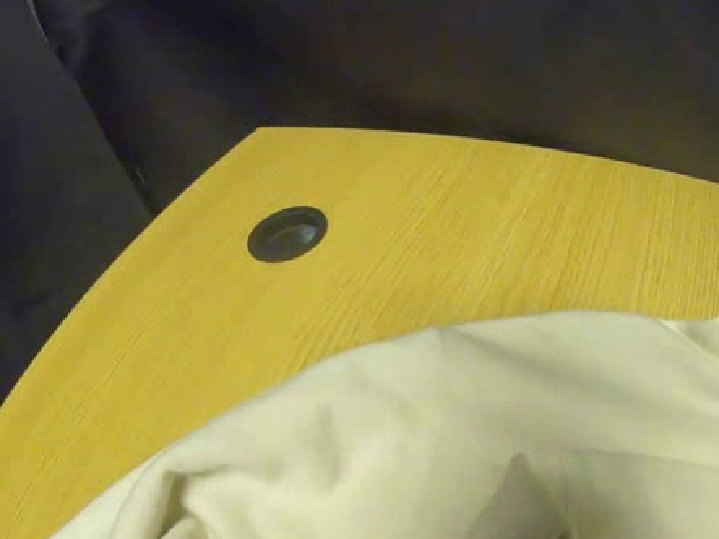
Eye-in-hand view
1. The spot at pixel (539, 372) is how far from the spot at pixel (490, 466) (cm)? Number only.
5.1
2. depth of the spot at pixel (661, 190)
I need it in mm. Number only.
298
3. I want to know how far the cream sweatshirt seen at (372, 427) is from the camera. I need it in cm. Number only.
18.9
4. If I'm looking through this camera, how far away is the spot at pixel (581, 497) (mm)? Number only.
150
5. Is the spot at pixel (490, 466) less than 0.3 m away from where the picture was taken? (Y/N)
Y.
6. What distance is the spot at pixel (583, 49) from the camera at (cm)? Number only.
29.5
